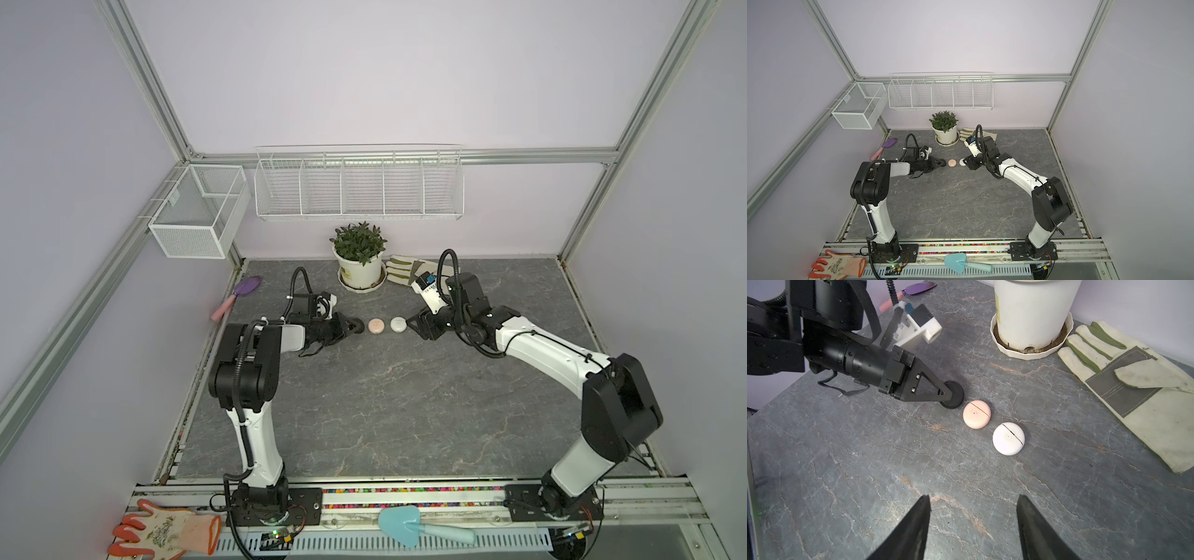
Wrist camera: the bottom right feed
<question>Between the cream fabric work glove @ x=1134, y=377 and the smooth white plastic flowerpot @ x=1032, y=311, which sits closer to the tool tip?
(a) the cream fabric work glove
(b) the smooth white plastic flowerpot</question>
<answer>(b)</answer>
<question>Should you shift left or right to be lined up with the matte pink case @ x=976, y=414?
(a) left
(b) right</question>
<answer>(b)</answer>
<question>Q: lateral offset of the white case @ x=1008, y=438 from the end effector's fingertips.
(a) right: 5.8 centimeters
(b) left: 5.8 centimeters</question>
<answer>(a)</answer>
